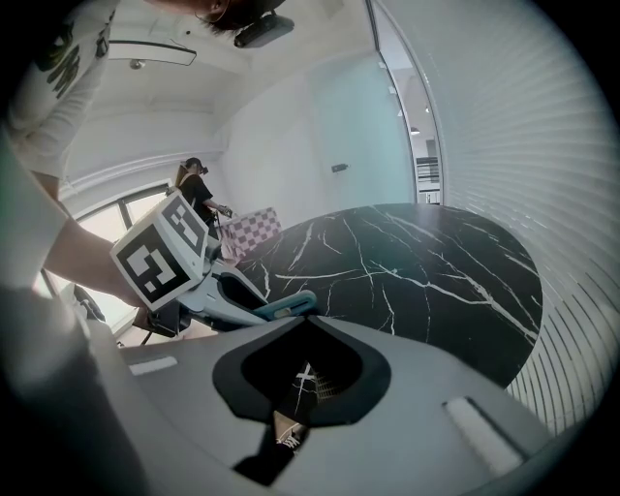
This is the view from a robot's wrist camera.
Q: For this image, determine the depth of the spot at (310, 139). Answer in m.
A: About 1.550 m.
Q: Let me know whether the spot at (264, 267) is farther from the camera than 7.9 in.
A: Yes.
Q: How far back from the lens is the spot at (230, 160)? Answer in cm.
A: About 219.5 cm.
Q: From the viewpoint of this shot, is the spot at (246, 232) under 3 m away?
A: Yes.
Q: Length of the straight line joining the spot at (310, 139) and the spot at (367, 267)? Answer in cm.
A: About 185.7 cm.
